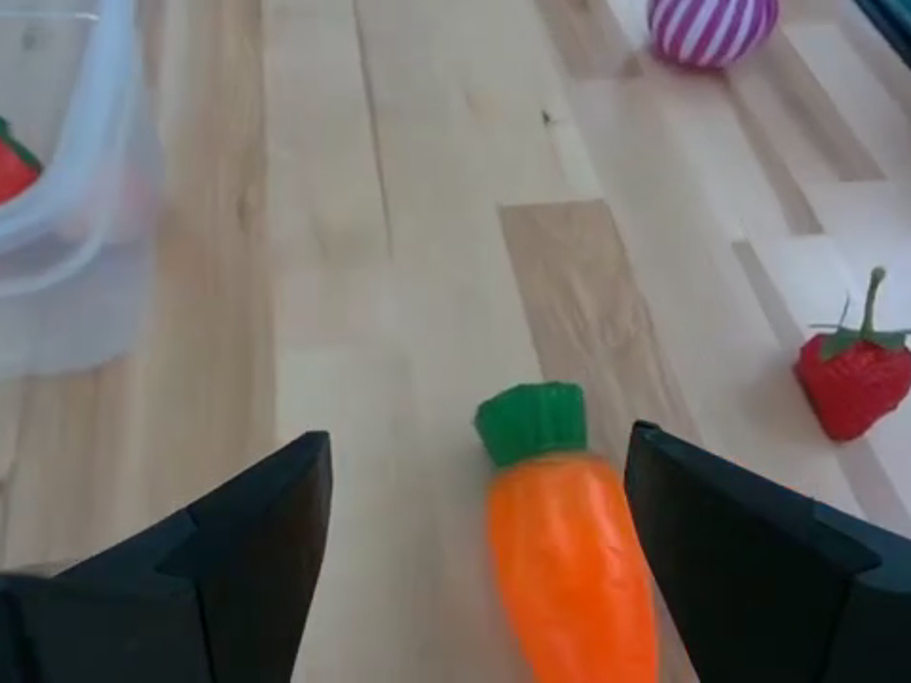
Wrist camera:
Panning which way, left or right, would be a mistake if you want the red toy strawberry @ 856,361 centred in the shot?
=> left
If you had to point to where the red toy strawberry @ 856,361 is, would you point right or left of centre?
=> right
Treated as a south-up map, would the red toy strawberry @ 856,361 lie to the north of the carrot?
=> no
